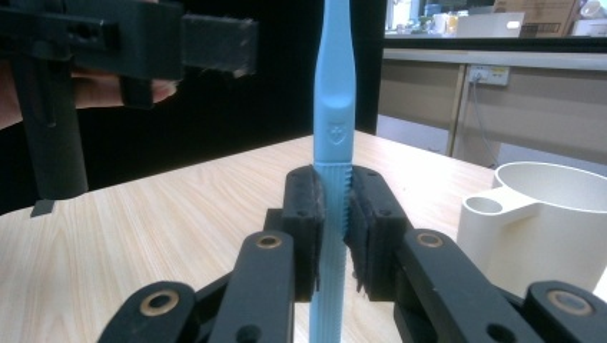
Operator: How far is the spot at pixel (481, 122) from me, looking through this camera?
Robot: 150.9 centimetres
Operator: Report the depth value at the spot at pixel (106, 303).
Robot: 24.7 centimetres
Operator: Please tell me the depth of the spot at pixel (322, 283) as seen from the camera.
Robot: 9.6 centimetres
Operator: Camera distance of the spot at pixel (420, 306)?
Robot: 6.5 centimetres
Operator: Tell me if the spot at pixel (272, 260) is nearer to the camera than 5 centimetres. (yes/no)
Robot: no
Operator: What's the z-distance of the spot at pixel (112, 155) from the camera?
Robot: 67.0 centimetres
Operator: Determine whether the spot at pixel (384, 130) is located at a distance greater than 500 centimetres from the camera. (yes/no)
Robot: no
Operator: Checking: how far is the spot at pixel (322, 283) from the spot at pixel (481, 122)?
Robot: 168.0 centimetres
